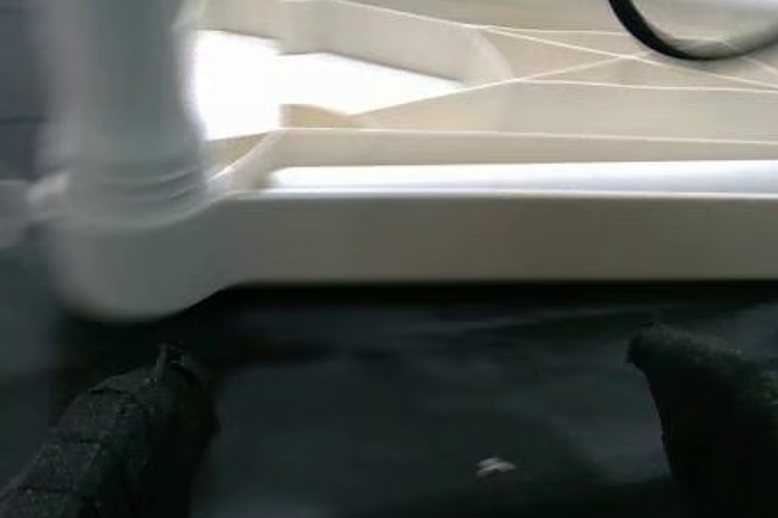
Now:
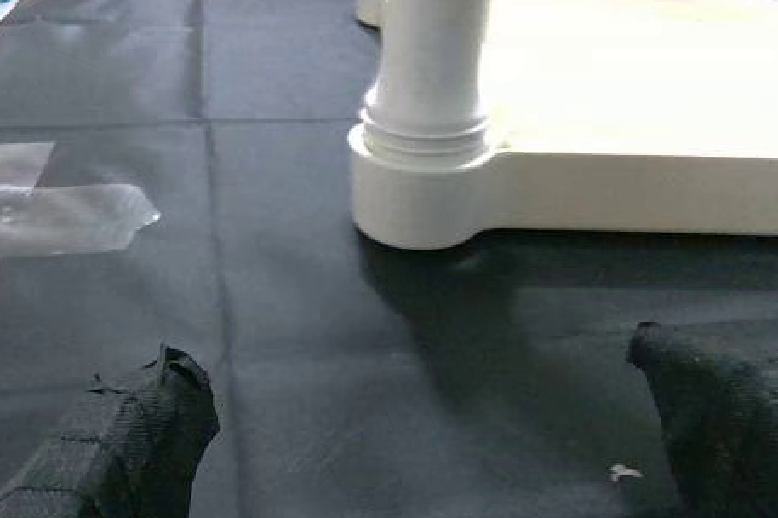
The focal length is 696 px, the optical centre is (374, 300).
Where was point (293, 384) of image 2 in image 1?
hidden
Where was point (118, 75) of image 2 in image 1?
[22, 67]
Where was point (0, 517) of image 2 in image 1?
on the gripper
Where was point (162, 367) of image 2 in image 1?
on the gripper
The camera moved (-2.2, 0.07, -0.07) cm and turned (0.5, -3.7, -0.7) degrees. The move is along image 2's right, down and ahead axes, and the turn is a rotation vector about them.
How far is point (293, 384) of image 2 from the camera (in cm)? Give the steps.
Match in image 1: hidden, so can't triangulate
Estimated depth ≈ 20.7 cm
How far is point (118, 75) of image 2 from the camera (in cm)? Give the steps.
Match in image 1: (22, 67)
Lens distortion: small
With the camera's turn undone = (22, 67) rotated by (-0.5, 3.7, 0.7) degrees = (80, 77)
Disparity in x = 80 − 118 = -38 px
Pixels from centre = 80 − 374 = -294 px
Depth = (focal length × move right − pixels from centre × move ahead) ÷ disparity = (696 × (-2.2) − (-294) × (-0.07)) ÷ (-38) = (-1531.2 − 20.58) ÷ (-38) = -1551.78 ÷ (-38) = 40.8 cm
